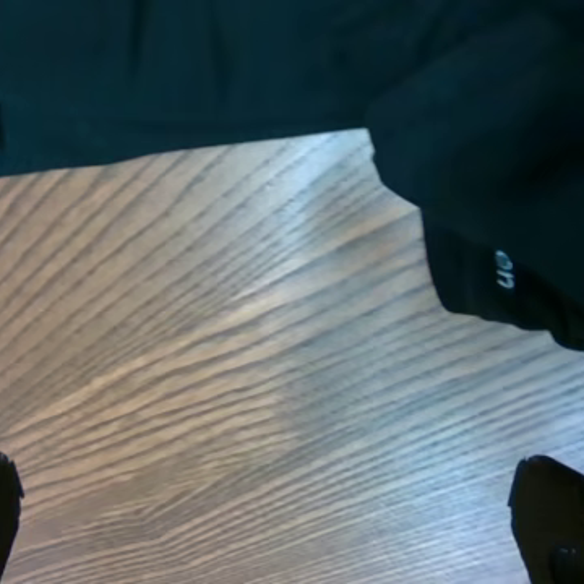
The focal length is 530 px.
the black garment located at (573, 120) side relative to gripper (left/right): Right.
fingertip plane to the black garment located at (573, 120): 0.066 metres.
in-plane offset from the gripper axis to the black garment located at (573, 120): 0.077 metres right, 0.055 metres up.
